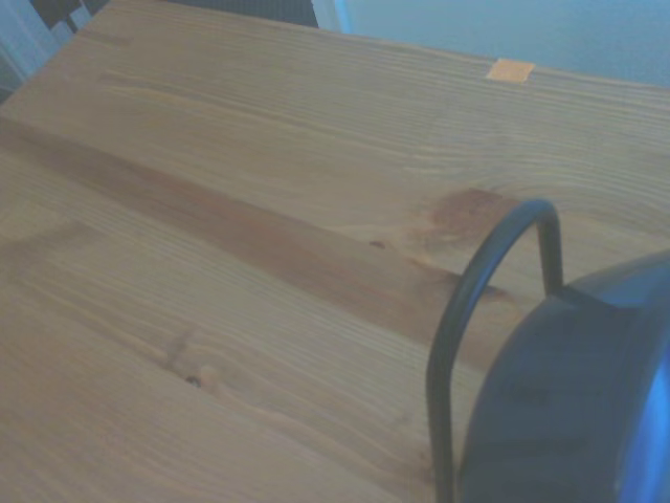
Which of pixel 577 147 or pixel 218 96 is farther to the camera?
pixel 218 96

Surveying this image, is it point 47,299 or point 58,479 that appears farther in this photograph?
point 47,299

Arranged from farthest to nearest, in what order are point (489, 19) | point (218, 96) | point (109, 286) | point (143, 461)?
point (489, 19) → point (218, 96) → point (109, 286) → point (143, 461)

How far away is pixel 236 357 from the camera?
282 mm

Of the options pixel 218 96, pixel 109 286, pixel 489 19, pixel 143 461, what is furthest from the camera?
pixel 489 19

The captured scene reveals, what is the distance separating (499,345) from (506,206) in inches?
2.75

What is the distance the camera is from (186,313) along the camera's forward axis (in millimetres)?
303

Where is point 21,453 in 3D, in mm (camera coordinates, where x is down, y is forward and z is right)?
(86, 282, -135)

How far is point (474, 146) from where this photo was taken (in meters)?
0.320

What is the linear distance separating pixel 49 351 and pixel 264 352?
11.0cm

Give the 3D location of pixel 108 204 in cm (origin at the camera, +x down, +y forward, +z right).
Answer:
(-2.8, 36.1, -12.5)

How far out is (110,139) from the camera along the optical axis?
1.298 feet

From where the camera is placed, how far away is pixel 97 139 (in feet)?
1.309

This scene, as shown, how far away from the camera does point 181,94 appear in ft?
1.330

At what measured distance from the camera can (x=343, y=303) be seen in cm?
28.5

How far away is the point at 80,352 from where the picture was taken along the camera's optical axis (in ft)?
1.001

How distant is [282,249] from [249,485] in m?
0.111

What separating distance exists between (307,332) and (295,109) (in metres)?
0.148

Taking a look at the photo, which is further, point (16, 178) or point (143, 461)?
point (16, 178)

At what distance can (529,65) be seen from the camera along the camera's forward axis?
1.126ft

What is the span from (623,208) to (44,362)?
27.2 centimetres

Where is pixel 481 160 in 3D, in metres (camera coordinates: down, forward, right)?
(-0.046, 0.314, 0.072)

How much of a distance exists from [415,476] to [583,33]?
0.512 m
